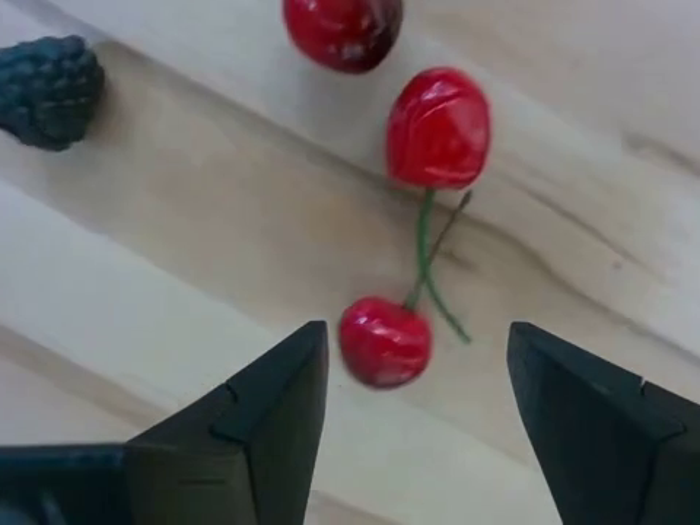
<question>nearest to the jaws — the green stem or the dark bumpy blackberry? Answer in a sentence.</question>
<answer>The green stem is nearer.</answer>
